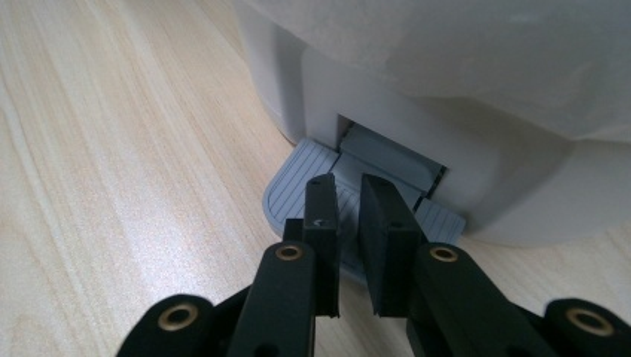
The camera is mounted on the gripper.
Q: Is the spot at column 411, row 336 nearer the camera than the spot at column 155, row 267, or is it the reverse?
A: the spot at column 411, row 336
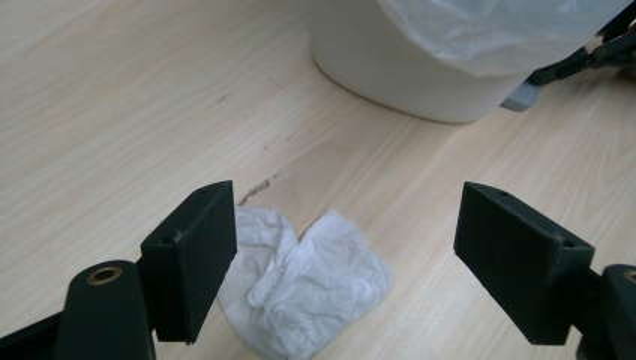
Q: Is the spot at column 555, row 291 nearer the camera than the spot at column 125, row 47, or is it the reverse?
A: the spot at column 555, row 291
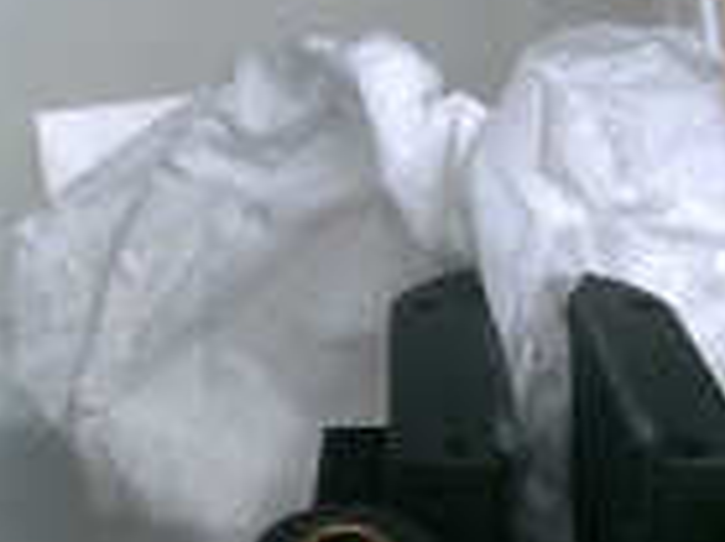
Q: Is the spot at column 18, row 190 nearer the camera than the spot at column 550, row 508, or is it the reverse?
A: the spot at column 550, row 508
